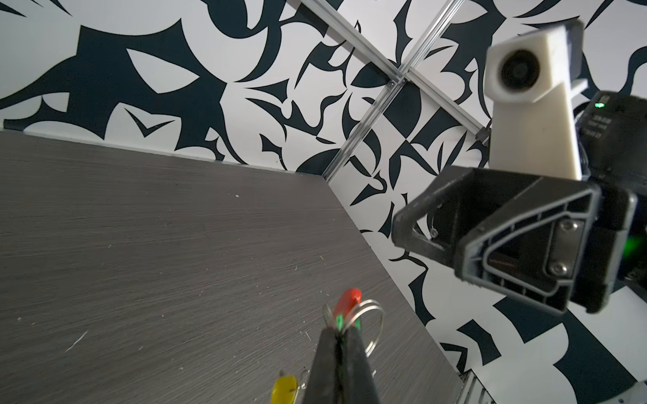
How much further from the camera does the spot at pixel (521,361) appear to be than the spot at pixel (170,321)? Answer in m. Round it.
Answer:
0.25 metres
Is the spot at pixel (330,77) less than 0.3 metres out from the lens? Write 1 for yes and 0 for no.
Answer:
0
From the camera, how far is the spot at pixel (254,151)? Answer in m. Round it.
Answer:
0.75 metres
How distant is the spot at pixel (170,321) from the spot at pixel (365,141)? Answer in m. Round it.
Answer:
0.76 metres
